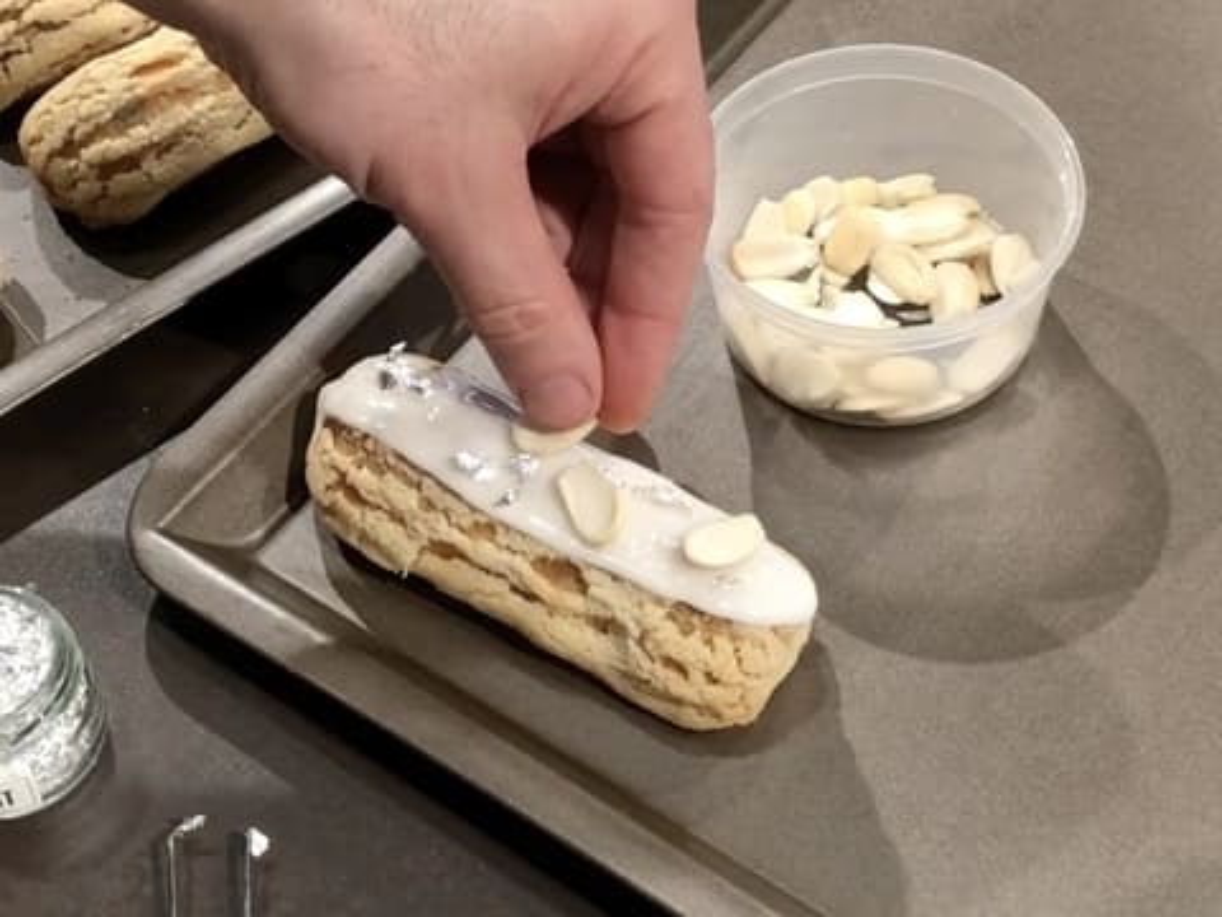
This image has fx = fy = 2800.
the pile of almonds camera range (cm):
72.3
the white icing glaze depth (cm):
66.0
depth at the clear plastic container (cm):
76.1
